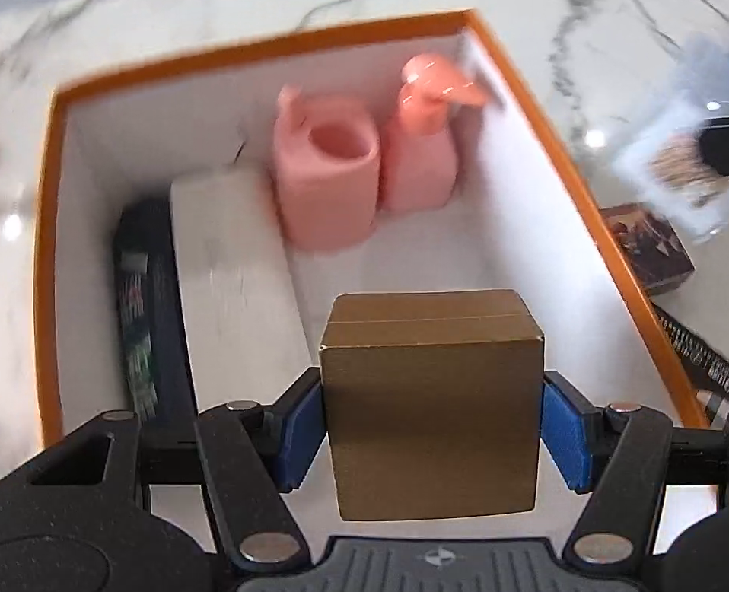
Taking depth into account, what's the distance between point 80,148 and the gold-brown cube box at 432,408 in inches? A rough figure will do.
distance from point 80,148 to the gold-brown cube box at 432,408 is roughly 9 in
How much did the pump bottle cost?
Can't tell from the photo.
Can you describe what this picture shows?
A black gripper with blue pads holds a small brown box over a large open box containing a pump bottle, an open container, a long white box and a dark package, all on a marble-patterned surface.
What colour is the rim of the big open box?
The rim of the big open box is orange.
